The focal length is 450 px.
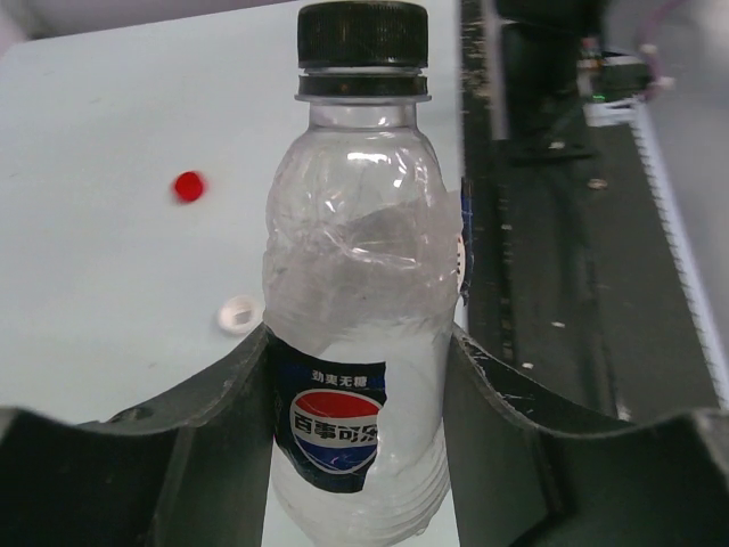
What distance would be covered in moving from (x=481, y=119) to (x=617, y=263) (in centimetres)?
19.5

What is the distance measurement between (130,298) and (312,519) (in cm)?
32.8

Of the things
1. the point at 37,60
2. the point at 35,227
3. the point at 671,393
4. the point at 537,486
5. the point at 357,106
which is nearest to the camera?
the point at 537,486

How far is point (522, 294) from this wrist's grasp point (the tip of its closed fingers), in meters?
0.21

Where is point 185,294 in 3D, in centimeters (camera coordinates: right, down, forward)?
(-16.0, 1.5, 38.7)

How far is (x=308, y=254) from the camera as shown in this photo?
10.2 cm

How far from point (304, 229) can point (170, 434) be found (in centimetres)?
5.4

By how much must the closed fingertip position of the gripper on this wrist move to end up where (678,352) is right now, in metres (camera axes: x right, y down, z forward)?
(0.203, 0.031, 0.136)

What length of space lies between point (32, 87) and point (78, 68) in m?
0.07

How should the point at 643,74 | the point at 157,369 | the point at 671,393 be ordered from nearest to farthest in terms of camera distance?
the point at 671,393 < the point at 157,369 < the point at 643,74

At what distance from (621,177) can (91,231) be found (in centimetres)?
49.9

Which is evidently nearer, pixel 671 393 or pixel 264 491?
pixel 264 491

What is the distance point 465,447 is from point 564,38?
364 millimetres

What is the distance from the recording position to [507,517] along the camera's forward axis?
0.251 ft

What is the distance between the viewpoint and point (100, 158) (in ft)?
1.67

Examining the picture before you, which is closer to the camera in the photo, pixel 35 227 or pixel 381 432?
pixel 381 432

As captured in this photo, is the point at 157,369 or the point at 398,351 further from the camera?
the point at 157,369

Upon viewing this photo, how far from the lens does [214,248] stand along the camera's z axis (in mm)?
408

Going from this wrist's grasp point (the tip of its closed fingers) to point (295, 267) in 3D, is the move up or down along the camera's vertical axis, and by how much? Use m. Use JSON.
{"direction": "up", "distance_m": 0.020}

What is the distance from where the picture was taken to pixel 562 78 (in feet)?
1.29

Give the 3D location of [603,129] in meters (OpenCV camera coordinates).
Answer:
(0.208, -0.131, 0.391)

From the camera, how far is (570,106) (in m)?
0.41

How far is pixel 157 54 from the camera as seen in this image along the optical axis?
606mm

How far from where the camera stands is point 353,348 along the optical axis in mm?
106

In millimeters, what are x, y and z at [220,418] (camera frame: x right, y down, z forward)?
(-27, 26, 81)

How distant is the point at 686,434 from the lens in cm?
3.9

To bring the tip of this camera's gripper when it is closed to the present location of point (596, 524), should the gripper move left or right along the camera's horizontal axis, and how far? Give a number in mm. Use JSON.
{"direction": "right", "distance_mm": 30}
